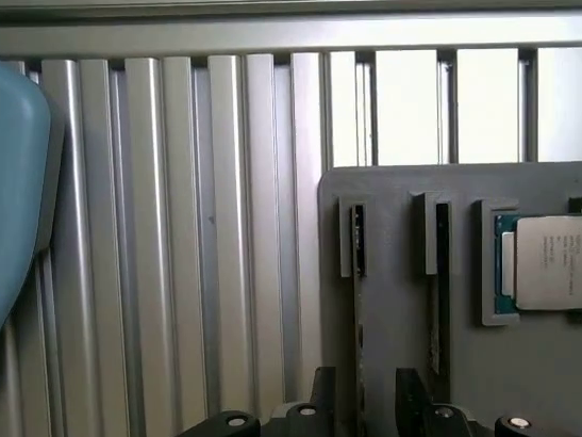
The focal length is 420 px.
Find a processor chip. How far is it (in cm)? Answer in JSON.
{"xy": [556, 247], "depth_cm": 18.7}
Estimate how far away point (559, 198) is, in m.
0.201
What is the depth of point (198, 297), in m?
0.211
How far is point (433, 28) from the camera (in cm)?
20.4
